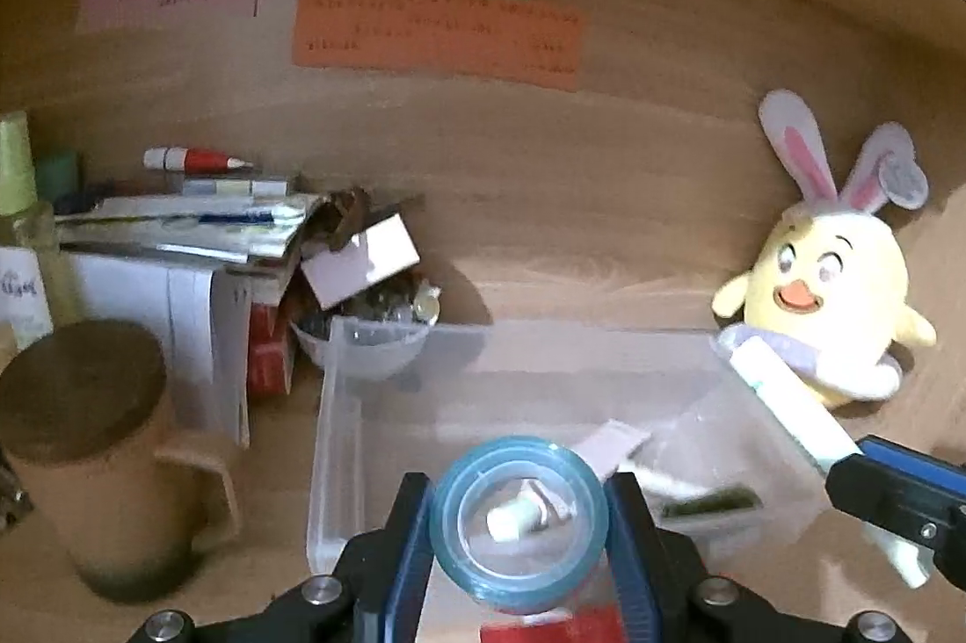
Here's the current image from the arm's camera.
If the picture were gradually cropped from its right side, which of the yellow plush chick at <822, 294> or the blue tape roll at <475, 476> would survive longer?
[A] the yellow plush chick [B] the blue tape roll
B

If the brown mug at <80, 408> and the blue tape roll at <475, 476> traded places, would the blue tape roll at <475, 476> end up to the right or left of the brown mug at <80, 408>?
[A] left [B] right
A

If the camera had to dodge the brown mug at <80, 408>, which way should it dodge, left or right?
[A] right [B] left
A

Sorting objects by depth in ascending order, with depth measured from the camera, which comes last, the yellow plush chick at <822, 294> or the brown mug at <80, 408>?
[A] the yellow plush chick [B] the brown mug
A

